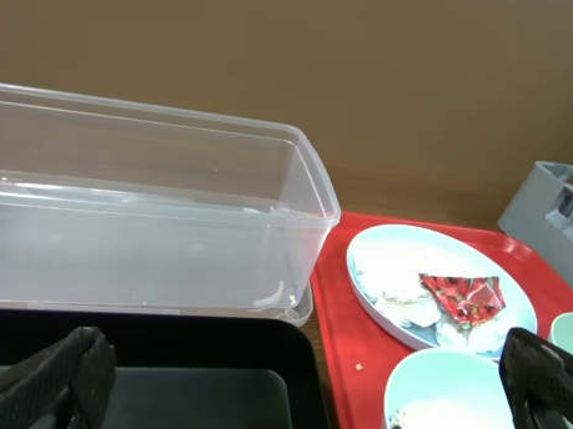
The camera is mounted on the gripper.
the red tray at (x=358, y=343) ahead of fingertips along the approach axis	6.8 inches
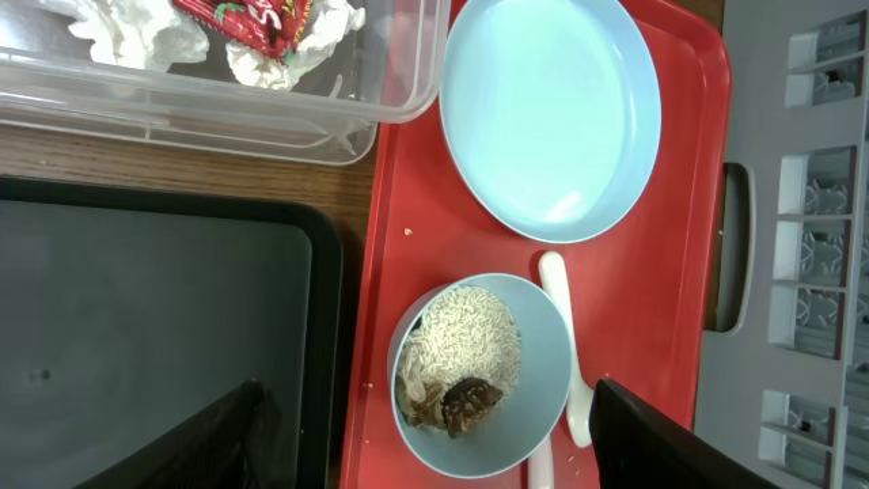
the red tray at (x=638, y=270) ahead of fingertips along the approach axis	9.6 inches
